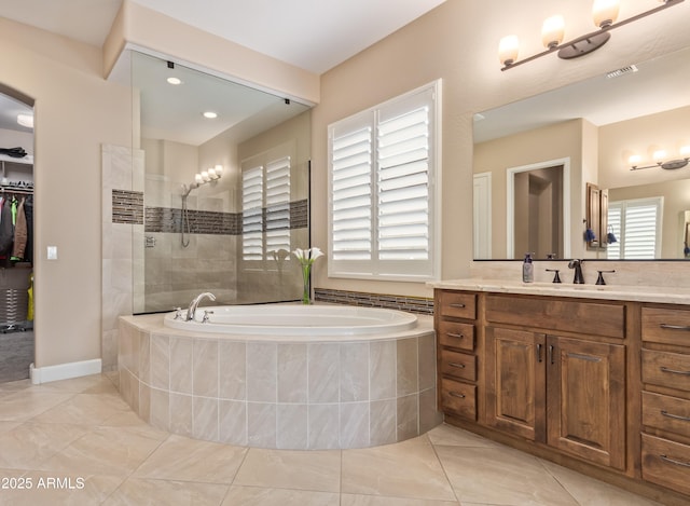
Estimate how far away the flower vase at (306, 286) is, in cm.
378.3
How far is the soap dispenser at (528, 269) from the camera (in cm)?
227.1
